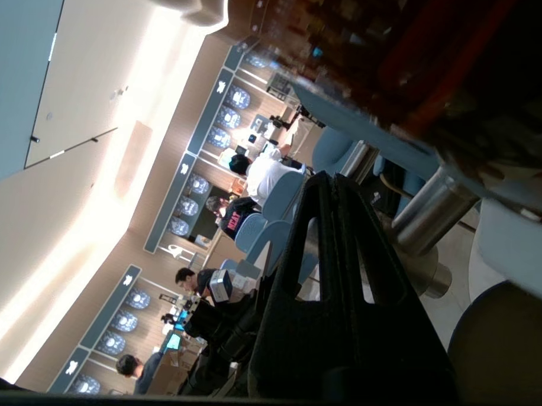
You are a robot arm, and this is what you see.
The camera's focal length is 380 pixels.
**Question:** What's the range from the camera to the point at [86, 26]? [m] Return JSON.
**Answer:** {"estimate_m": 3.83}

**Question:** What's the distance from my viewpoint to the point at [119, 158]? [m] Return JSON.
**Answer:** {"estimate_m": 5.43}

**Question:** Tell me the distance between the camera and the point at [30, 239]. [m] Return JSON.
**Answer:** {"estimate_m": 4.68}

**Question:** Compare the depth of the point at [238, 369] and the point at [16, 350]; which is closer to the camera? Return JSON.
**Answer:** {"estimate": "point at [238, 369]"}

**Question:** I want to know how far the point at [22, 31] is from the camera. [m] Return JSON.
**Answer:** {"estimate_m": 3.16}

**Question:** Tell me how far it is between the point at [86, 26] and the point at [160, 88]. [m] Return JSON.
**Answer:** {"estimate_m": 1.45}

